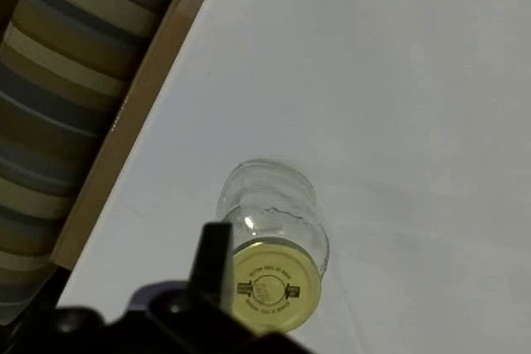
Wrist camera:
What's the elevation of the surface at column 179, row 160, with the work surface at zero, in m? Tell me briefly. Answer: It's 0.000 m up.
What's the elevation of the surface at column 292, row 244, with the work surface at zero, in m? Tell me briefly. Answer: Its height is 0.181 m.
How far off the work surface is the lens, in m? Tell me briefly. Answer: It's 0.531 m up.
